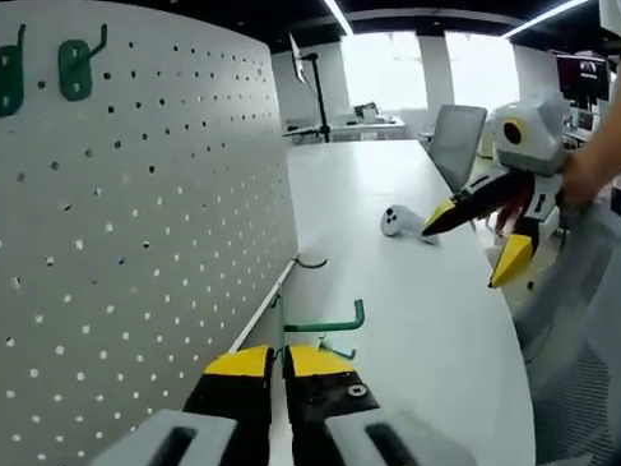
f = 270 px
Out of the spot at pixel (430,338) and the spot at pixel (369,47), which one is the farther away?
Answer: the spot at pixel (369,47)
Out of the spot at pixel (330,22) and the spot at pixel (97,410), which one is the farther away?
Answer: the spot at pixel (330,22)
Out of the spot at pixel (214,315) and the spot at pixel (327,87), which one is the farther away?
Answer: the spot at pixel (327,87)
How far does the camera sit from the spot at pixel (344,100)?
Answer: 4.97 metres
